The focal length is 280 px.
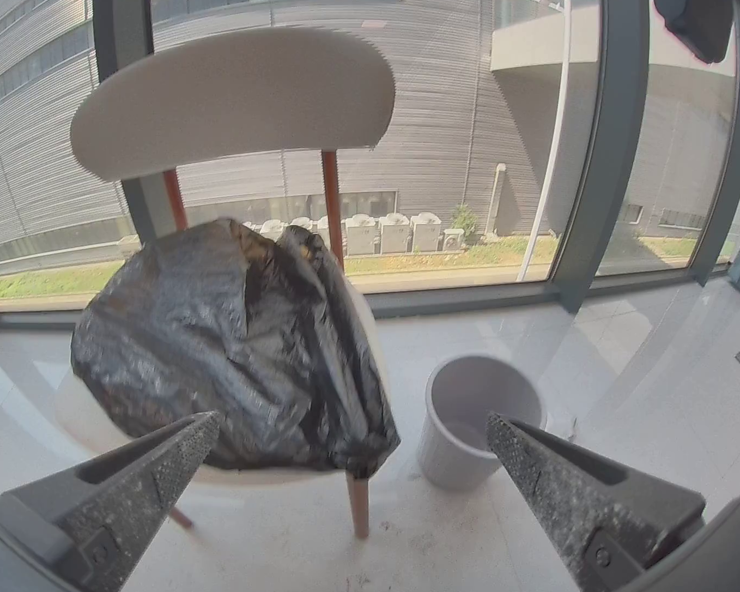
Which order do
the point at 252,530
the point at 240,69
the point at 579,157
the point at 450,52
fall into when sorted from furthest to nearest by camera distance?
the point at 579,157 → the point at 450,52 → the point at 252,530 → the point at 240,69

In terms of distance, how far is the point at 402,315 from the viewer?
1.024 m

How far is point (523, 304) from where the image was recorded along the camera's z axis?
109.6 cm

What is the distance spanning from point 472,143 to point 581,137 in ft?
1.495

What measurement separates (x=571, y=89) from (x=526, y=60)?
0.220 metres

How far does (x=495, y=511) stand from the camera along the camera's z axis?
51.2 cm

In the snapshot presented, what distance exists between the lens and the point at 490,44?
2.047ft

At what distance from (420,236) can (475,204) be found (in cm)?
22.5

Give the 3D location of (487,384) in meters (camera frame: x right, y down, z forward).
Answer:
(0.257, 0.193, 0.588)

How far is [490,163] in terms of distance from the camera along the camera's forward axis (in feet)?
2.795

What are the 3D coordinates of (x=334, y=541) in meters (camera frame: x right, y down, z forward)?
(-0.059, 0.495, 0.462)

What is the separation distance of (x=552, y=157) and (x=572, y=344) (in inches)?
26.51

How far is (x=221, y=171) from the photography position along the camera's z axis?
73.2 centimetres

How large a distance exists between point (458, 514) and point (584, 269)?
3.177 feet

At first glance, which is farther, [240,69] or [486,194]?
[486,194]

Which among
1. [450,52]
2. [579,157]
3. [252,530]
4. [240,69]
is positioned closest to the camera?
[240,69]

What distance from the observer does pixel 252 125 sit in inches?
12.37

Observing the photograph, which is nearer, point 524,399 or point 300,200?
point 524,399

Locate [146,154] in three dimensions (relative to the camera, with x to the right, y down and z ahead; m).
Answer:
(-0.326, -0.207, 0.311)

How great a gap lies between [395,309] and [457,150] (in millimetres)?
568

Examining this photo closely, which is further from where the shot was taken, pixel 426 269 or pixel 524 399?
pixel 426 269

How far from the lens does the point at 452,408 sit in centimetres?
62.9

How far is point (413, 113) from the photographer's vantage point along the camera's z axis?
2.398 feet
